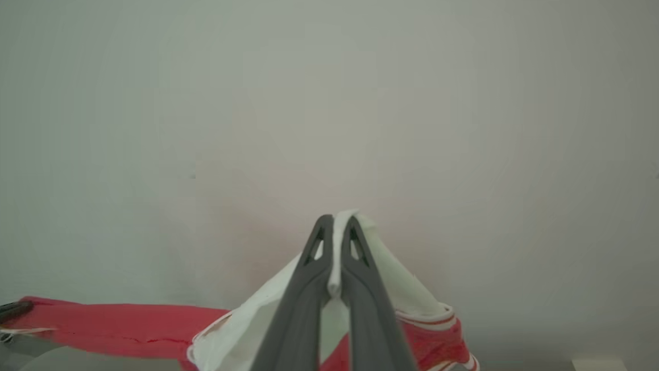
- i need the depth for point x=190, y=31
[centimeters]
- That's 27.3 centimeters.
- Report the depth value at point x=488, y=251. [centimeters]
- Looks like 33.3 centimeters.
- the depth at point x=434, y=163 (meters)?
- About 0.286 meters.
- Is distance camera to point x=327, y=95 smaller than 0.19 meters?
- No
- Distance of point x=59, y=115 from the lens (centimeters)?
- The camera is 39.3 centimeters from point x=59, y=115.
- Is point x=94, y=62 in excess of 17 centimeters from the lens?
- Yes
